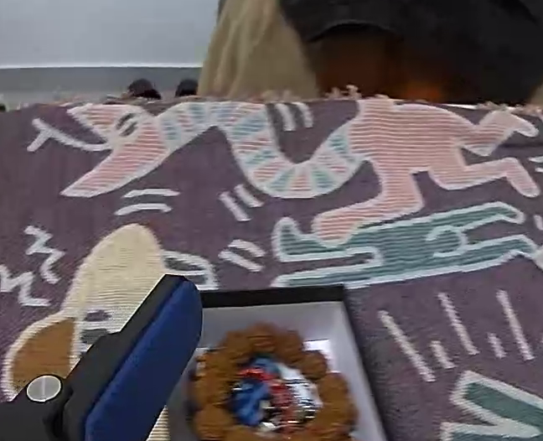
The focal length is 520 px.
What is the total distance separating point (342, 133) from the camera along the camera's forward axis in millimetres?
460

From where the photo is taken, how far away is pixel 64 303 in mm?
323

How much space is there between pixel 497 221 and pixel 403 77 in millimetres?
411

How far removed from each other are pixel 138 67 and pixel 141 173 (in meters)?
1.453

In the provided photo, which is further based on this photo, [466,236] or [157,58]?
[157,58]

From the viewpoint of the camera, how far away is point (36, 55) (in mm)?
1639

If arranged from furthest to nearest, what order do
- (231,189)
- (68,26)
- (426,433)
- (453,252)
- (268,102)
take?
(68,26) → (268,102) → (231,189) → (453,252) → (426,433)

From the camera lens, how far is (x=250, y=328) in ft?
0.961

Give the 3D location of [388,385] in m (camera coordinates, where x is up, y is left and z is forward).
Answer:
(-0.104, -0.068, 0.306)

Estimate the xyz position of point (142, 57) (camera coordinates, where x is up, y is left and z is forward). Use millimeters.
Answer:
(545, 475, 1720)

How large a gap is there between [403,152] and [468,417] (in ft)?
0.850

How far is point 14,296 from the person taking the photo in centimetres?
32.0

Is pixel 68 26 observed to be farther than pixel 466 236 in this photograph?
Yes

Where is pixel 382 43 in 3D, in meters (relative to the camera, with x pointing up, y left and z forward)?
(0.261, -0.160, 0.717)

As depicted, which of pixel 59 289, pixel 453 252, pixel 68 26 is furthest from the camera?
pixel 68 26

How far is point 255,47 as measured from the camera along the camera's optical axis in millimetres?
616

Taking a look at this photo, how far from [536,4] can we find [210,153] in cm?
53.8

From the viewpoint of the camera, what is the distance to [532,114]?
51.5 cm

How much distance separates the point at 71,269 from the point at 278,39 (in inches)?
15.46

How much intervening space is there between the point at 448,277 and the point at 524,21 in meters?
0.475

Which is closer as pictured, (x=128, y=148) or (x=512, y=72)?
(x=128, y=148)

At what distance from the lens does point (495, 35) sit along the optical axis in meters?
0.634

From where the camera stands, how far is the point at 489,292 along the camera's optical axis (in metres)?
0.360
